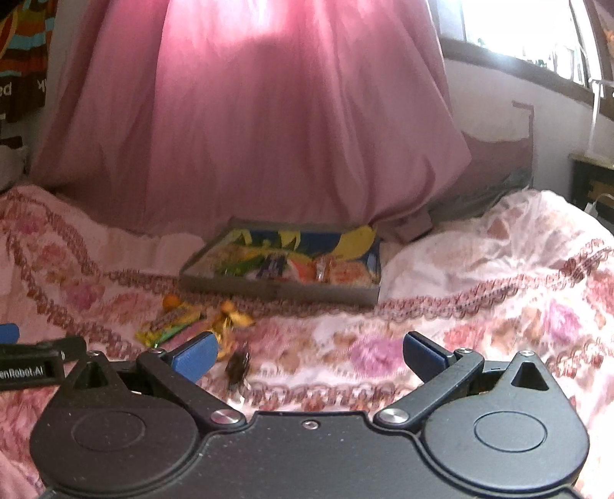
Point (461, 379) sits 7.0cm from the camera.
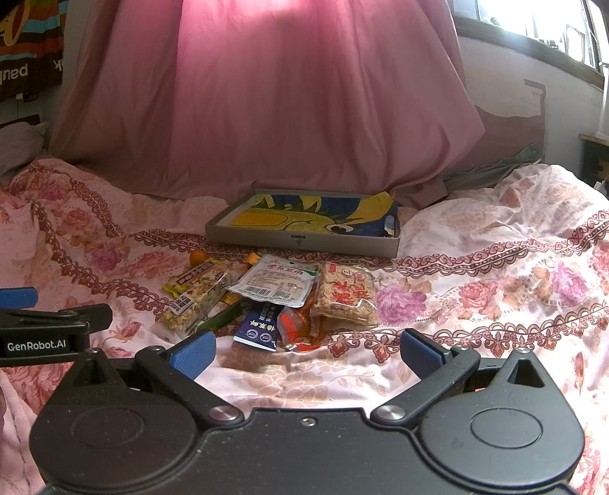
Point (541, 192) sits 47.6cm from the camera.
